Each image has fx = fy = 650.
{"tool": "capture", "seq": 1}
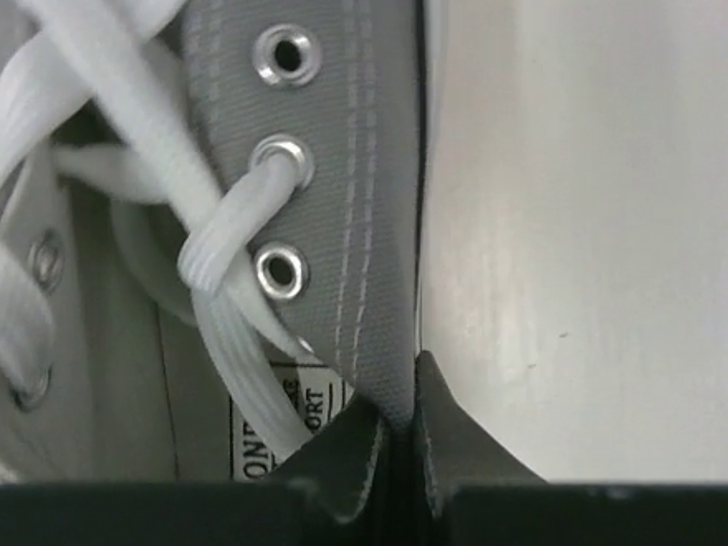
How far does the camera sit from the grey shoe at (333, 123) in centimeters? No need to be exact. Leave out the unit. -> 11
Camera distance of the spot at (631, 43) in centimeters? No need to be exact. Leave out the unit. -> 20
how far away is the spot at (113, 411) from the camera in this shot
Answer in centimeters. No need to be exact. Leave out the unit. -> 15
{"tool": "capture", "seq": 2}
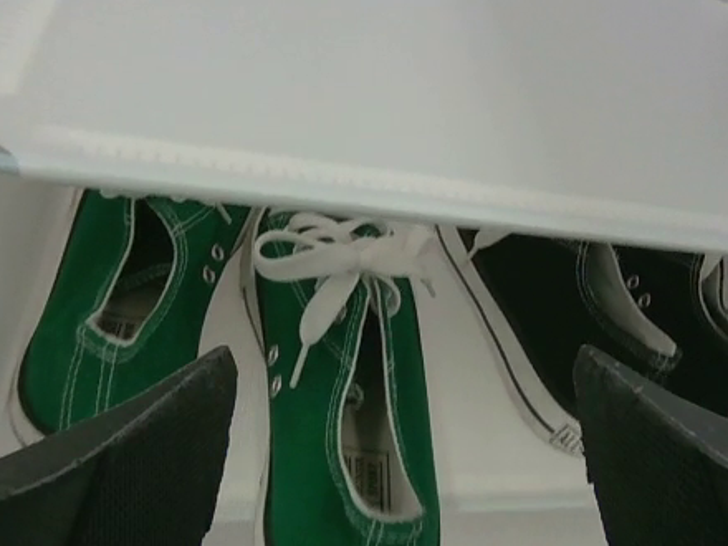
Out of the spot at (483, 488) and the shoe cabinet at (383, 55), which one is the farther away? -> spot at (483, 488)
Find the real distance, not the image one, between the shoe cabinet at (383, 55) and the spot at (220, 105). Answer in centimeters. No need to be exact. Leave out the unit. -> 7
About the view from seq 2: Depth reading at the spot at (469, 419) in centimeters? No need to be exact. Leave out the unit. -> 32
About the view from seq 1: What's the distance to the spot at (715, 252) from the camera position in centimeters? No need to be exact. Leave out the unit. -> 21
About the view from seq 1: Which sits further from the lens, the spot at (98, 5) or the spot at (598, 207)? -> spot at (598, 207)
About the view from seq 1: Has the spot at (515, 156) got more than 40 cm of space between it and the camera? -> no
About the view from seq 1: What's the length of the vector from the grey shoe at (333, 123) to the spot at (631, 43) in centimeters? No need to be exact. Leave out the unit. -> 14
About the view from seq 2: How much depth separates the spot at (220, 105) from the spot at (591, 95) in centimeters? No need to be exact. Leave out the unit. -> 7
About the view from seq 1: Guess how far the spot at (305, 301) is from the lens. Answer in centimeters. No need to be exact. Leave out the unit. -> 12
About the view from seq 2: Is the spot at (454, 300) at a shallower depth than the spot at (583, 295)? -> no
